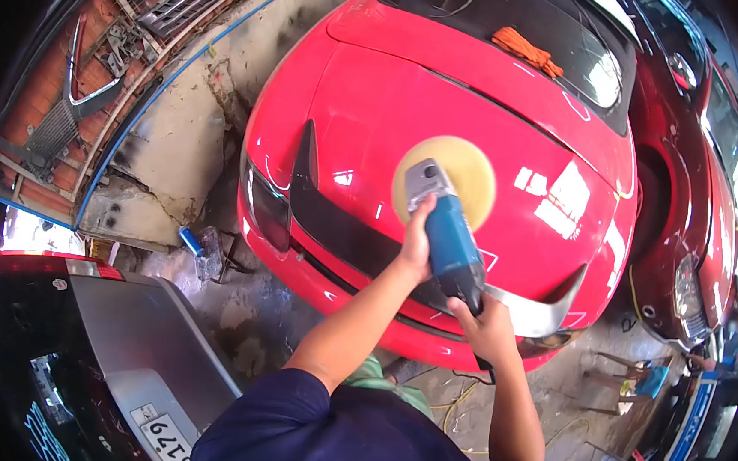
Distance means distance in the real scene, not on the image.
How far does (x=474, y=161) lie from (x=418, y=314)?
1.687ft

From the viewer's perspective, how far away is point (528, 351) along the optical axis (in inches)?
28.85

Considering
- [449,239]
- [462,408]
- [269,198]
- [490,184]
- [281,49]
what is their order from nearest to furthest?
[449,239]
[490,184]
[269,198]
[462,408]
[281,49]

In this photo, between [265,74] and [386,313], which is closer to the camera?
[386,313]

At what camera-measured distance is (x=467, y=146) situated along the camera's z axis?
48.5cm

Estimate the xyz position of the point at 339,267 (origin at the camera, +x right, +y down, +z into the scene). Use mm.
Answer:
(-83, 105, 747)

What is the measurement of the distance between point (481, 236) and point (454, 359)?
1.478ft

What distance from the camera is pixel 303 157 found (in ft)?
2.184

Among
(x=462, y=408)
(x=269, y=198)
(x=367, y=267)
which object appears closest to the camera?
(x=367, y=267)

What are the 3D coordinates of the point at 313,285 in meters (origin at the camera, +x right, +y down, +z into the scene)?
(-0.171, 0.167, 0.791)

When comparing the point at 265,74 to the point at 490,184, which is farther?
the point at 265,74

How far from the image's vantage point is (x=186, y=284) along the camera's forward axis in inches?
56.97

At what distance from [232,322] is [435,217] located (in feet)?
4.911

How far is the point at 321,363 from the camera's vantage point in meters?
0.348

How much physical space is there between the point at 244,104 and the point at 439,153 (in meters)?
1.526

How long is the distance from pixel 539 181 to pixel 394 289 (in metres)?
0.446

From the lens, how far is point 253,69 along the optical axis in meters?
1.316

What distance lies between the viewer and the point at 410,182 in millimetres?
480

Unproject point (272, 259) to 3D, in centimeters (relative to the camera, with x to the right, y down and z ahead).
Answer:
(-33.1, 9.7, 86.1)

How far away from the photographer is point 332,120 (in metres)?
1.243

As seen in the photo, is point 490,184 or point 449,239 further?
point 490,184

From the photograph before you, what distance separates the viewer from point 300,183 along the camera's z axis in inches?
25.24

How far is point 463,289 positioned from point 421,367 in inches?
44.52
